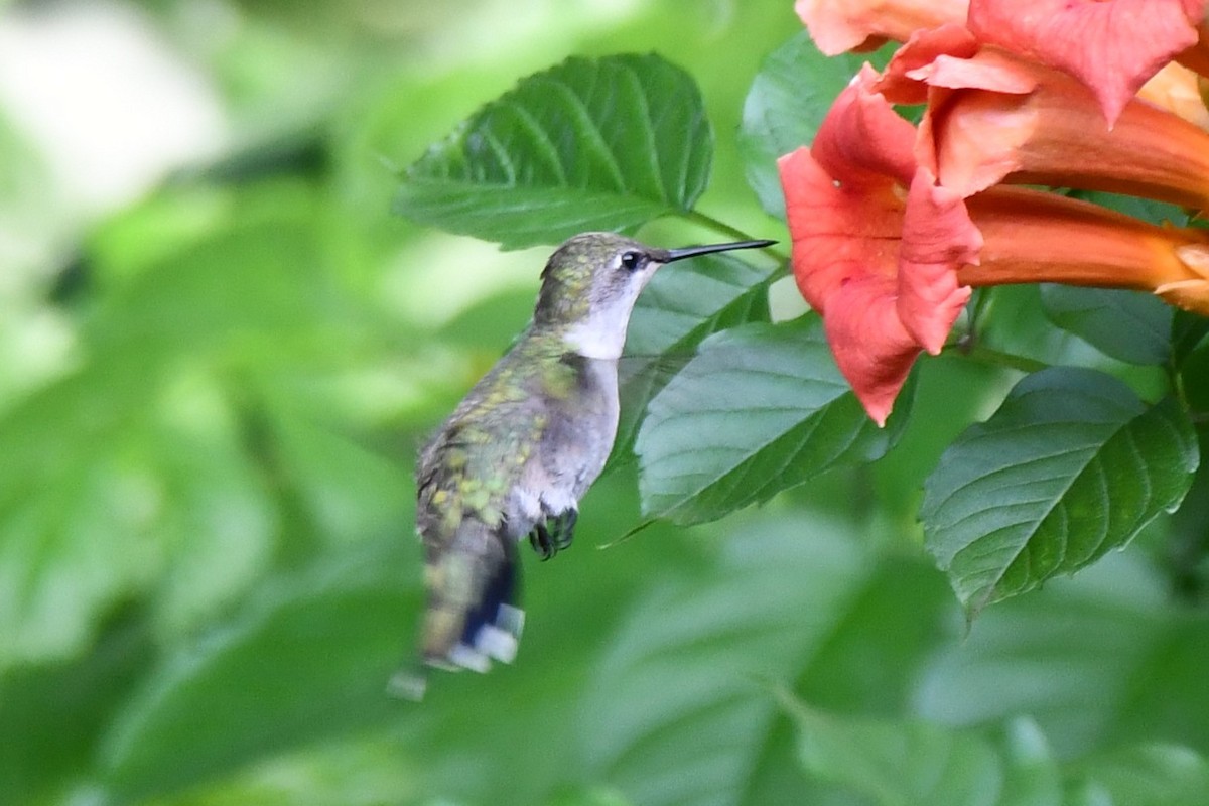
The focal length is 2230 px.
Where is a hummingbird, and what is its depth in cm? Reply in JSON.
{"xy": [528, 446], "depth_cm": 34.4}
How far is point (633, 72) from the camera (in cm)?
33.9
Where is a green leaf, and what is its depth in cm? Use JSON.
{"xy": [567, 156], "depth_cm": 33.8}
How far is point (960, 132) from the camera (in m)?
0.267
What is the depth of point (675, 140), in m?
0.336
